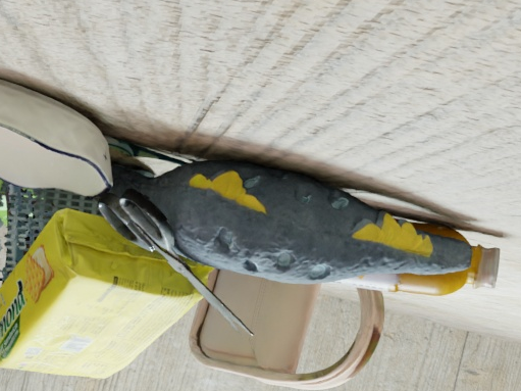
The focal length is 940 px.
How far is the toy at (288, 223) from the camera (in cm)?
78.3
